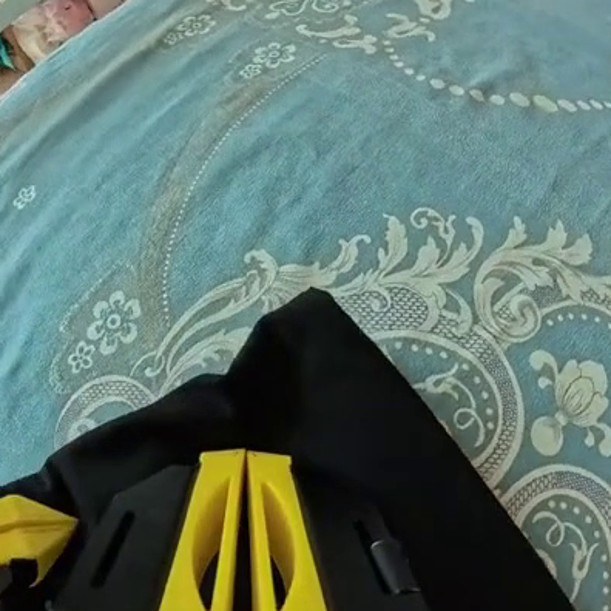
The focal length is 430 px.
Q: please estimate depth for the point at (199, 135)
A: The depth is 9.6 in.
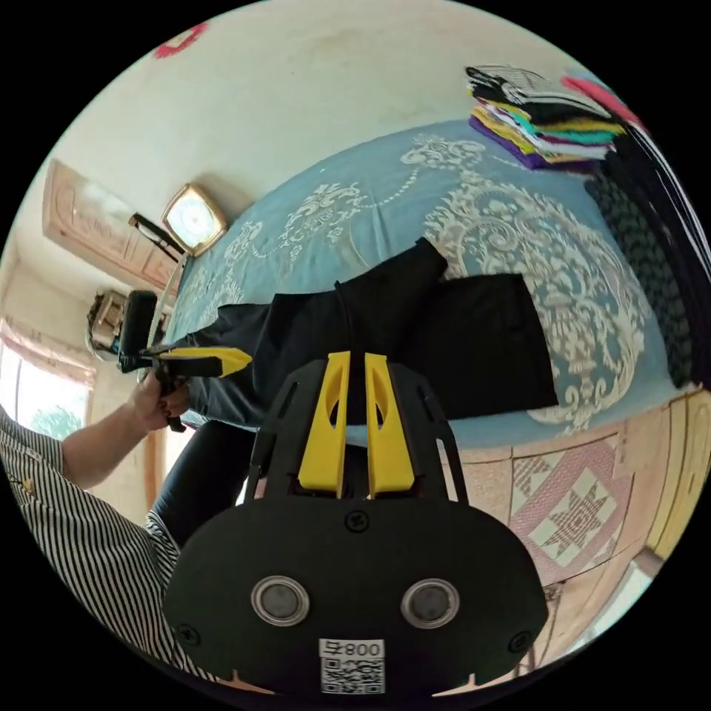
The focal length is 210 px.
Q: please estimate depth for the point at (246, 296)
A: The depth is 14.9 in.
